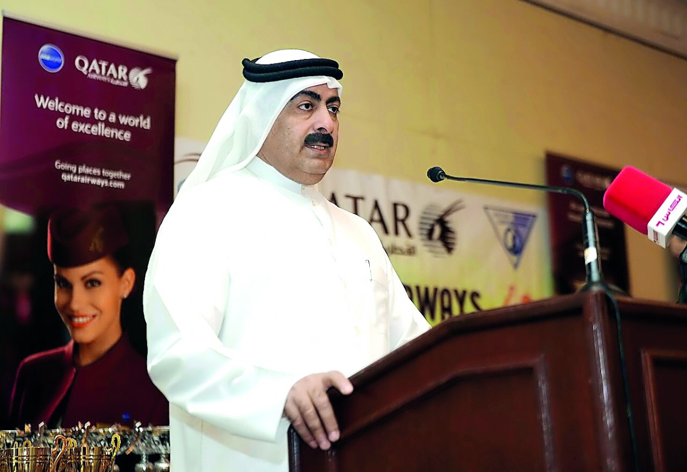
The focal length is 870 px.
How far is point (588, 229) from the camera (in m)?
1.50
